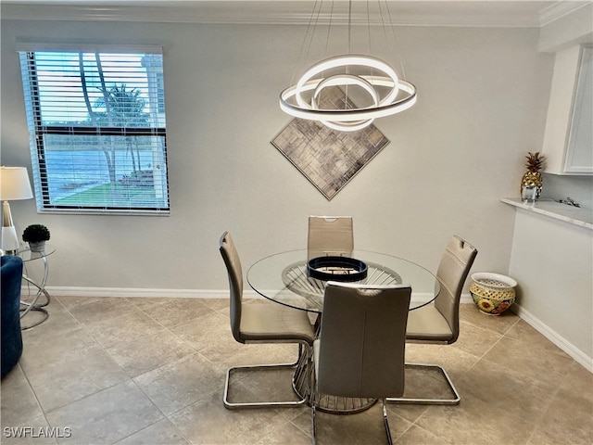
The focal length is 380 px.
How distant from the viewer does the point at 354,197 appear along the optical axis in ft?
11.3

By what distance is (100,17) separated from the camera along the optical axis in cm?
313

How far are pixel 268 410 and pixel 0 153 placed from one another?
10.6 ft

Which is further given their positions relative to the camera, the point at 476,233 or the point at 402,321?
the point at 476,233

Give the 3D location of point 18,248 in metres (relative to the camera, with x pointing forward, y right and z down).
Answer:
(3.04, -2.25, 0.21)

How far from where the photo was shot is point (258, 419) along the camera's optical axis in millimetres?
2072

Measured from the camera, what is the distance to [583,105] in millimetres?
2977

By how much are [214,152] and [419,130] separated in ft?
6.02

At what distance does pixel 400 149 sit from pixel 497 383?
6.44 ft

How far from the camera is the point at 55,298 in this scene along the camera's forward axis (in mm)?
3539

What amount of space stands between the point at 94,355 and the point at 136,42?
2.52 meters

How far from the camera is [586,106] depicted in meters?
2.97

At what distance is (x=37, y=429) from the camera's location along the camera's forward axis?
6.40 feet

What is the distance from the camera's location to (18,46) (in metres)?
3.17

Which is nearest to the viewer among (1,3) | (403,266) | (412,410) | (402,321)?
(402,321)

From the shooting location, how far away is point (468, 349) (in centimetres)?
280

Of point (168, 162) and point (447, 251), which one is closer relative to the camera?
point (447, 251)

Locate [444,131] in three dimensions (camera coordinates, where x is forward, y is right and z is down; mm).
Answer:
(3318, 1307, -807)

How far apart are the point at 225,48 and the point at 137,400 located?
8.98ft

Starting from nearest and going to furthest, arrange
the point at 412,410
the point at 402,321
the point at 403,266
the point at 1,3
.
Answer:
the point at 402,321 → the point at 412,410 → the point at 403,266 → the point at 1,3

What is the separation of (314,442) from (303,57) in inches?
112

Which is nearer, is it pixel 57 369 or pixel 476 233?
pixel 57 369

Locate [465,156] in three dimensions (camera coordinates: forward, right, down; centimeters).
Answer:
(336, 151, -59)
